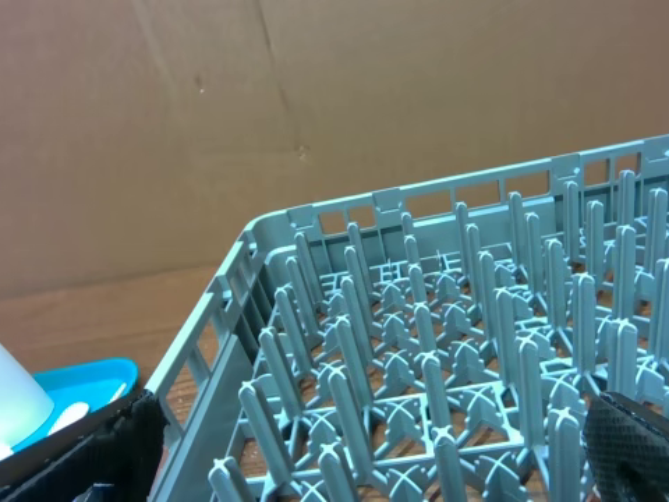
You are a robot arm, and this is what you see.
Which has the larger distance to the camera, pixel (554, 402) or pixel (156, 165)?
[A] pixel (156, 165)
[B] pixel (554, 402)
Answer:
A
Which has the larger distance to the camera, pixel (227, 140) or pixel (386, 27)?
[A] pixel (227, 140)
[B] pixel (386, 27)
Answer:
A
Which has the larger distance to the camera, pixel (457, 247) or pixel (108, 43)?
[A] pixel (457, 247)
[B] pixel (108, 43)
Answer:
B
